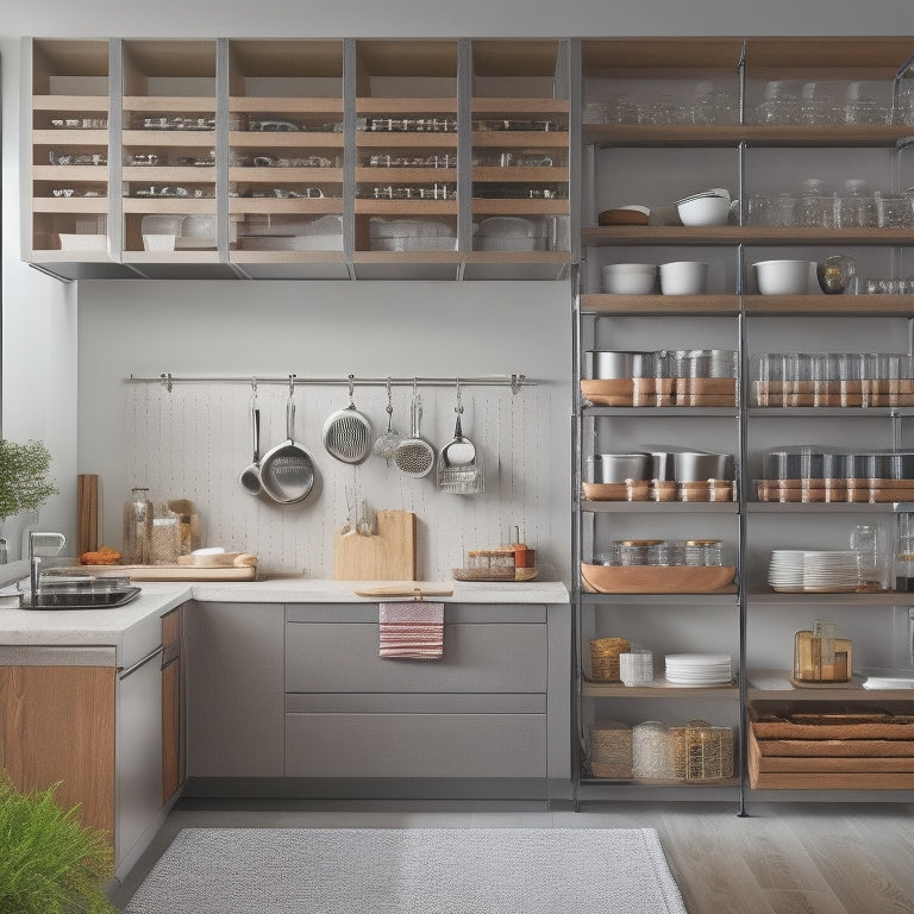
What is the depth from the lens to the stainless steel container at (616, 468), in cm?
396.9
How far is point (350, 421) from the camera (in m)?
4.30
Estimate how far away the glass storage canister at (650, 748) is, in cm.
387.3
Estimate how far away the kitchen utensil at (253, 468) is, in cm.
432.4
